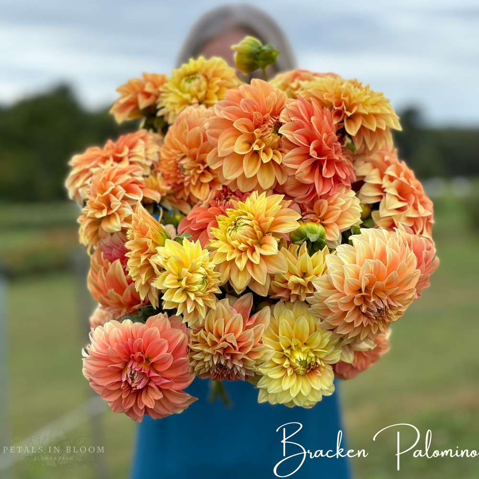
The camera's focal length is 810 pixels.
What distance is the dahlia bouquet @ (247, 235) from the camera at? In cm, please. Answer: Approx. 70.3 centimeters
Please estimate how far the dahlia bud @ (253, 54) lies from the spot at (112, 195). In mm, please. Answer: Approx. 219 millimeters
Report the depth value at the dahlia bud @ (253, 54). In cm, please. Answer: Approx. 84.6 centimeters
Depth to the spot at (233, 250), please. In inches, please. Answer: Approx. 27.7 inches
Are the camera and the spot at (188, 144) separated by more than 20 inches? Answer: Yes
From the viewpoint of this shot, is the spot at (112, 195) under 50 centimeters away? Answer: No
